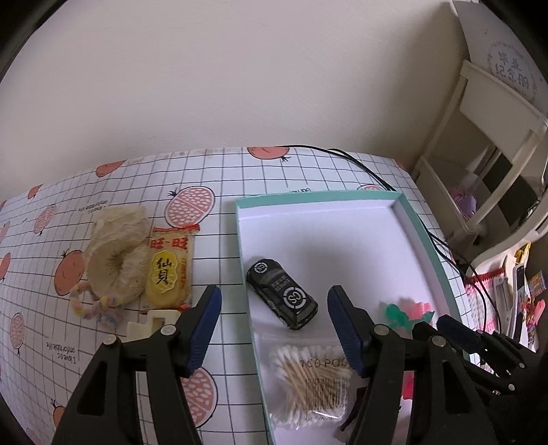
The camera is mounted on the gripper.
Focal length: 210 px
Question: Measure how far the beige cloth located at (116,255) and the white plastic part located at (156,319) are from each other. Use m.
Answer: 0.085 m

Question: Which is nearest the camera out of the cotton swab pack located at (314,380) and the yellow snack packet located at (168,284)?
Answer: The cotton swab pack

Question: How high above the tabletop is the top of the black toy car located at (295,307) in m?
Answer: 0.032 m

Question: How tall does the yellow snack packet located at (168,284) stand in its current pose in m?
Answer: 0.026 m

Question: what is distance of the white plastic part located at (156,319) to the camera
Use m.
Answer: 0.147 m

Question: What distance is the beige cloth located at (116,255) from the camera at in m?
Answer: 0.173 m

